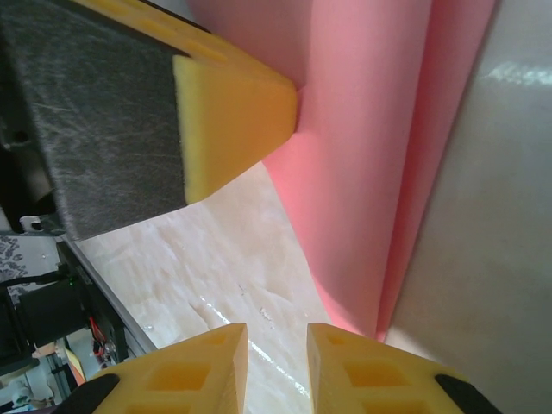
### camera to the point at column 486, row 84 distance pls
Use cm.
6.5 centimeters

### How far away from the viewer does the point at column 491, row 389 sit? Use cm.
8.0 centimeters

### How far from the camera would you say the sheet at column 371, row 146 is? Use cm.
8.4 centimeters

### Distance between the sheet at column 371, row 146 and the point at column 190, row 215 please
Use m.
0.108 meters

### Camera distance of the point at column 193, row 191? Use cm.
7.6 centimeters

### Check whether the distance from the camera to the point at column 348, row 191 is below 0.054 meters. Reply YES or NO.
NO

